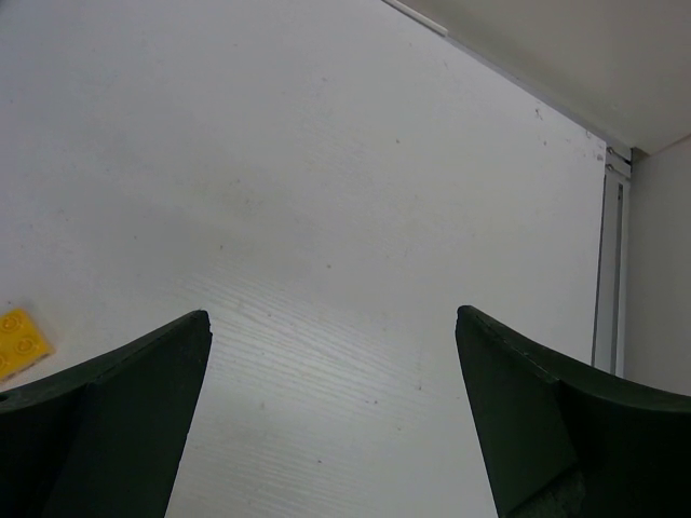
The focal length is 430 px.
Which has more distance from the camera: point 234,270 or point 97,414?
point 234,270
Distance of point 534,467 from the lens in cm? Just the number.
8.7
Point 213,419 further away than point 665,142?
No.
What's the camera depth reading for point 482,249 in cm? Just the number.
41.5
Depth estimate for point 614,19, please. Measure in cm. Just the number.
44.6
